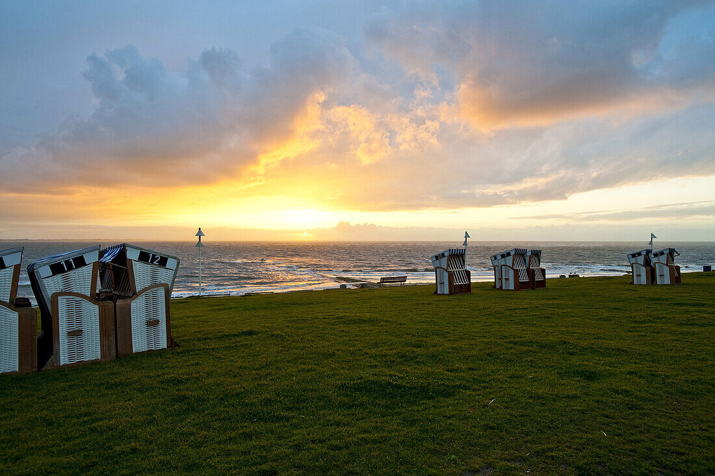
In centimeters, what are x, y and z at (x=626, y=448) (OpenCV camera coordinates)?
(296, 231, 422)

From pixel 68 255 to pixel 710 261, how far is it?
10061cm

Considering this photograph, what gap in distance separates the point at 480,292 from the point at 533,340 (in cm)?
1015

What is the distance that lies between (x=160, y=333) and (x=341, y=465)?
6.20 meters

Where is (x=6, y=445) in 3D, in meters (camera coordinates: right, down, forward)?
(-4.07, 2.40, 4.46)

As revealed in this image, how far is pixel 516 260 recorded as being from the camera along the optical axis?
20.2 meters

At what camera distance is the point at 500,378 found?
6.32 metres

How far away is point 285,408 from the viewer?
209 inches

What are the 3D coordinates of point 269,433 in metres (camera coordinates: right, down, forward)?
(-1.06, 2.35, 4.63)

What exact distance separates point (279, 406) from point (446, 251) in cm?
1484

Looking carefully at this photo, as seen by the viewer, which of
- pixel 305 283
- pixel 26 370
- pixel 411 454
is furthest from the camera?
pixel 305 283

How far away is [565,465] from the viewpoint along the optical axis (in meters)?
3.96

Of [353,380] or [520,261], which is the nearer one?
[353,380]

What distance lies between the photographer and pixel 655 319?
10.8 m

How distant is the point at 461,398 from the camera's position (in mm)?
5539

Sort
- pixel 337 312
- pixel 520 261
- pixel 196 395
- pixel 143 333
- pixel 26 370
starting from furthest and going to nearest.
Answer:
pixel 520 261 → pixel 337 312 → pixel 143 333 → pixel 26 370 → pixel 196 395

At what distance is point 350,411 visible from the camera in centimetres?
520

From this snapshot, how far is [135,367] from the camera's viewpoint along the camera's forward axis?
7.25m

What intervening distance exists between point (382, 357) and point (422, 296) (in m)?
10.8

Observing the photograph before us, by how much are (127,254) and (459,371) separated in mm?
7166

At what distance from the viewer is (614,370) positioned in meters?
6.61

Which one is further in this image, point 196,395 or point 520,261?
point 520,261

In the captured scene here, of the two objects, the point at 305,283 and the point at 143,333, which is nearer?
the point at 143,333
